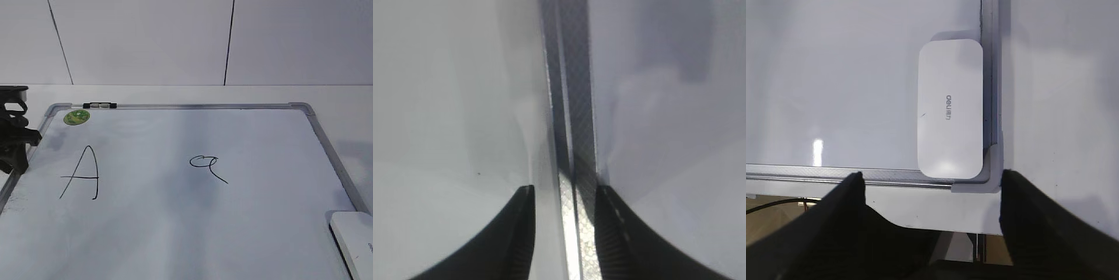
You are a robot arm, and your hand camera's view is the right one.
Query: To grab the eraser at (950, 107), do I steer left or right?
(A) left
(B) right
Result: B
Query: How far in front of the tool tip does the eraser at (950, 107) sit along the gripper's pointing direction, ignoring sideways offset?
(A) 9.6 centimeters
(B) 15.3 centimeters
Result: B
